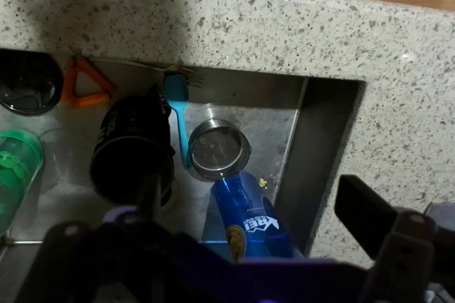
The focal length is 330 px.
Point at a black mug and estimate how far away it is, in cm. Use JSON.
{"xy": [131, 171], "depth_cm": 45.4}
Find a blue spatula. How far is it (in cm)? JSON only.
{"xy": [176, 92], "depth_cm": 53.0}
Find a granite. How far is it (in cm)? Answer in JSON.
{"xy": [295, 32], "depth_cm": 37.7}
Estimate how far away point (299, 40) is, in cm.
38.1
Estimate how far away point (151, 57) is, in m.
0.367
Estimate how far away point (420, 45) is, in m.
0.404
